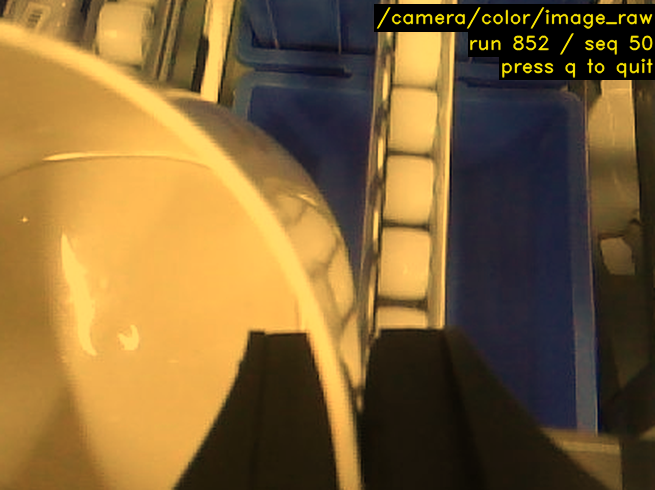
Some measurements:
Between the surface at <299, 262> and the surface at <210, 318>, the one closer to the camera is the surface at <299, 262>.
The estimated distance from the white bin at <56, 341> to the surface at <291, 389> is 10.4 cm.
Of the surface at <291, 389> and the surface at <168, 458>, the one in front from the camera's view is the surface at <291, 389>.
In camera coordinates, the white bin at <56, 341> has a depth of 18.5 cm.
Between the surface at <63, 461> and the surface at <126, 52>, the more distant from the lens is the surface at <126, 52>.
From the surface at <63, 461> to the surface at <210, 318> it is 4.7 cm.
